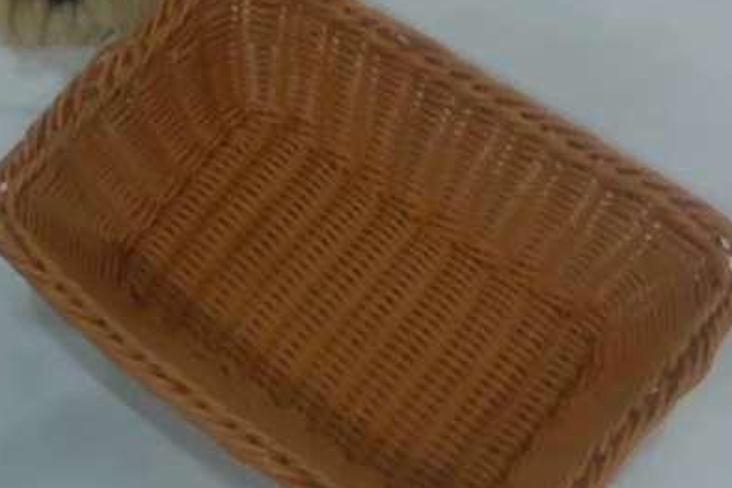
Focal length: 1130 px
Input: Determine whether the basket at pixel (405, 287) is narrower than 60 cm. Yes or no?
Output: Yes
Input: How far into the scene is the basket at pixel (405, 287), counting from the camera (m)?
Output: 0.560 m
